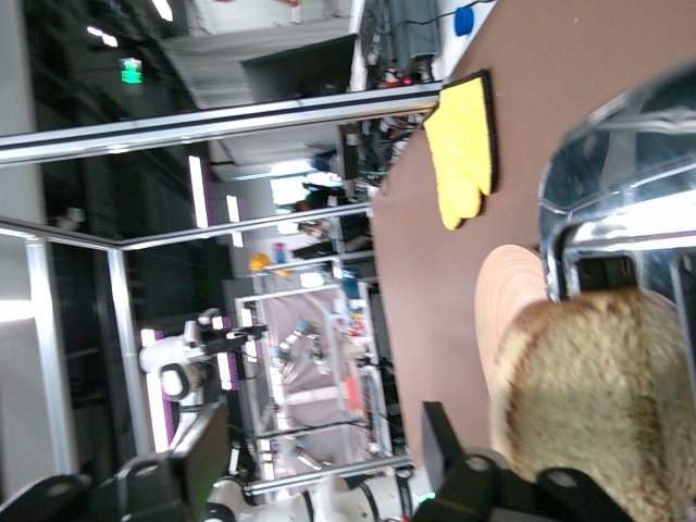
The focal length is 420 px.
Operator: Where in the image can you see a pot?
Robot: Not in this picture.
Operator: For this image, is the bread less than 9 centimetres away from the camera?
Robot: No.
